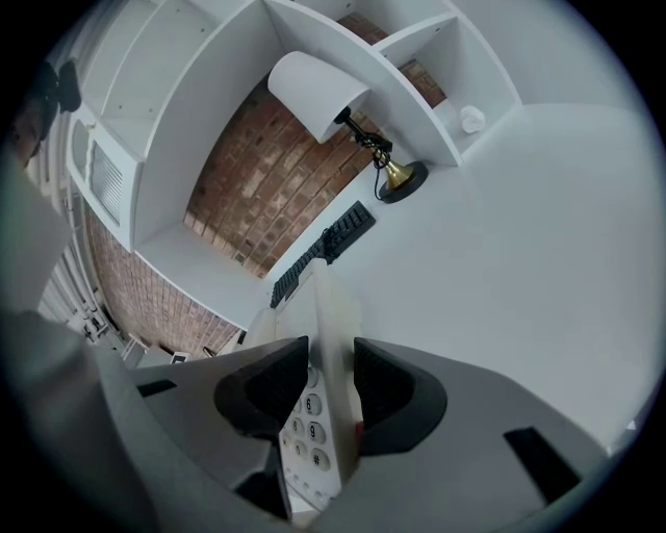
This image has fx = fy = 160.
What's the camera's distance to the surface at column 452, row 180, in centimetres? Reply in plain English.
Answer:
Measured from the camera, the surface at column 452, row 180 is 22.7 cm away.
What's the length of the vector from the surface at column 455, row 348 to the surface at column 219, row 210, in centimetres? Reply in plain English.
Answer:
The straight-line distance between the surface at column 455, row 348 and the surface at column 219, row 210 is 79.3 cm.
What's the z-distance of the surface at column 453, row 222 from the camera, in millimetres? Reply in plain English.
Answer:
In this image, the depth of the surface at column 453, row 222 is roughly 194 mm.
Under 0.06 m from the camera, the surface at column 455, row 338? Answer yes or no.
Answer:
No.
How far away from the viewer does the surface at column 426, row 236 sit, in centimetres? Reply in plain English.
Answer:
The range from the camera to the surface at column 426, row 236 is 22.1 cm.
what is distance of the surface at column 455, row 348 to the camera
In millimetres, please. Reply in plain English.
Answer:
Along the camera's viewing axis, the surface at column 455, row 348 is 120 mm out.
